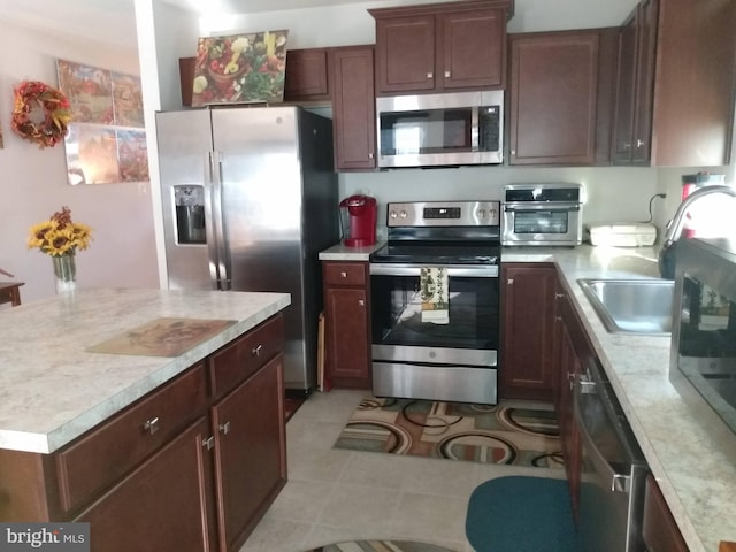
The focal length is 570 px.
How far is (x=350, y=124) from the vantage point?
11.6ft

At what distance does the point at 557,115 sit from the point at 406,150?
0.88 m

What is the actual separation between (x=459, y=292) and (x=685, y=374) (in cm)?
208

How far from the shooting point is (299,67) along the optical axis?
141 inches

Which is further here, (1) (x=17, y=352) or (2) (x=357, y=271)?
(2) (x=357, y=271)

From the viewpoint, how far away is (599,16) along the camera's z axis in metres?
3.49

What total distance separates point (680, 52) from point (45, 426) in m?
2.57

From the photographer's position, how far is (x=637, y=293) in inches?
89.4

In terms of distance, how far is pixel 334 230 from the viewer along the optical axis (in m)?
3.95

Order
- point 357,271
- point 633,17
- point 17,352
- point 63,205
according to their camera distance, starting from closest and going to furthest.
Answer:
point 17,352 → point 633,17 → point 357,271 → point 63,205

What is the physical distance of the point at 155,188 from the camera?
3631 millimetres

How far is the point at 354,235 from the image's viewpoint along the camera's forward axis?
371 cm

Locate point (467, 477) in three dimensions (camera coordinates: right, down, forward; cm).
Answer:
(45, 92, 260)

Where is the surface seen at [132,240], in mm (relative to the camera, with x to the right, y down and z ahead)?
(-2313, -345, 5625)

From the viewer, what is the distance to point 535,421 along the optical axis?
10.3 ft

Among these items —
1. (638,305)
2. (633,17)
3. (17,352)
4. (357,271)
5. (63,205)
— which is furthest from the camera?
(63,205)

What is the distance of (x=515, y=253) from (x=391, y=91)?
1203 millimetres

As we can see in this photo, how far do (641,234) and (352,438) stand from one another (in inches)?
79.0

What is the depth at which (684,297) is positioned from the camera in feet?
4.14

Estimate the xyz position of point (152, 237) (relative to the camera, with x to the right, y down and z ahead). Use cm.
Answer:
(-223, -40, 591)

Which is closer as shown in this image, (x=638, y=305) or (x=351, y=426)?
(x=638, y=305)

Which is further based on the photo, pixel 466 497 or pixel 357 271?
pixel 357 271

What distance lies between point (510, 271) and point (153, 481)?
229 centimetres
